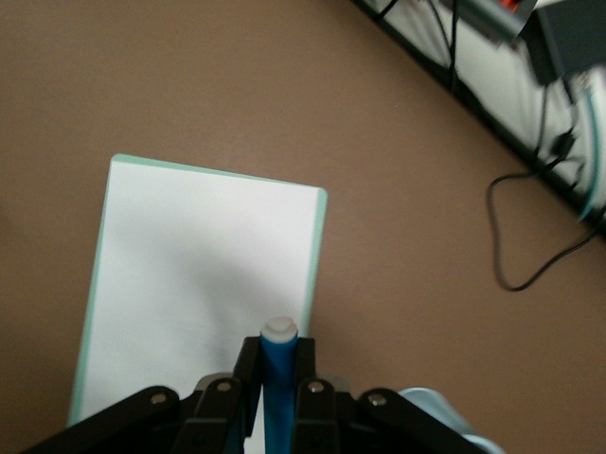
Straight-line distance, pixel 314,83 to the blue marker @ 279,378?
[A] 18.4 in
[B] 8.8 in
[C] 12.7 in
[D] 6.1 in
C
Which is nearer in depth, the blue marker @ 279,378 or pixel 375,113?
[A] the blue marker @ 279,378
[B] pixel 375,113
A
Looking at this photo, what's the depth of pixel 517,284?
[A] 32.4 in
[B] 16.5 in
B
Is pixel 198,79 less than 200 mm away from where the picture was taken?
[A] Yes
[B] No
B
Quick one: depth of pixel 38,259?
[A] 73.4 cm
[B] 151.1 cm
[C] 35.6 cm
C
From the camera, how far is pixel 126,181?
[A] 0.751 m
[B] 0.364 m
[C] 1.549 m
B
